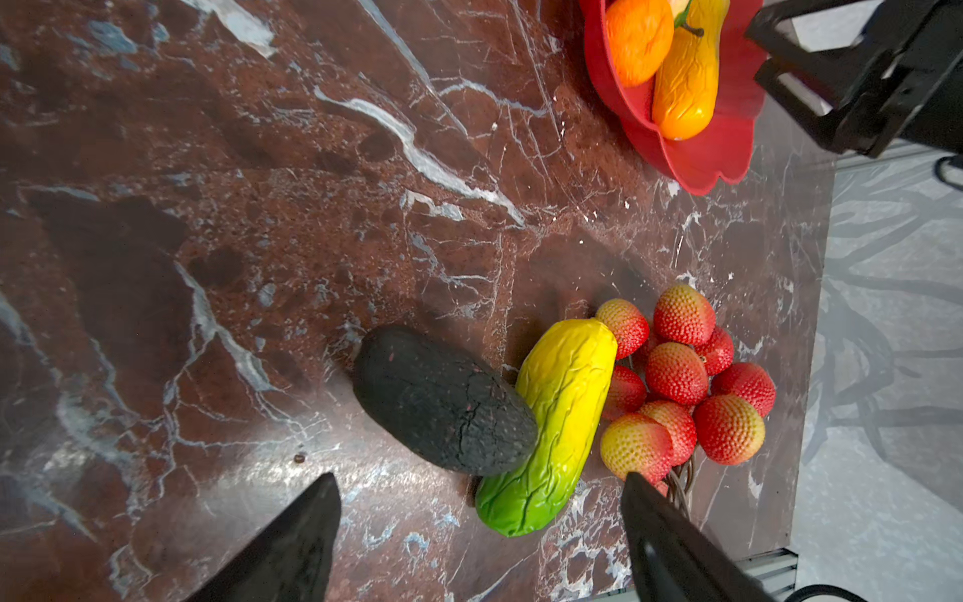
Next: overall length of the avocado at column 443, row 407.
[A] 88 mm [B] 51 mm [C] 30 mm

[A]

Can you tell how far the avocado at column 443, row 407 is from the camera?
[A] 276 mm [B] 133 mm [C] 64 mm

[B]

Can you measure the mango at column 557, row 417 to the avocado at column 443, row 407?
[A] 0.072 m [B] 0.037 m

[A]

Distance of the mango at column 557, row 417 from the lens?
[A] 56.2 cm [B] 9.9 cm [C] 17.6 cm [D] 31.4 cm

[C]

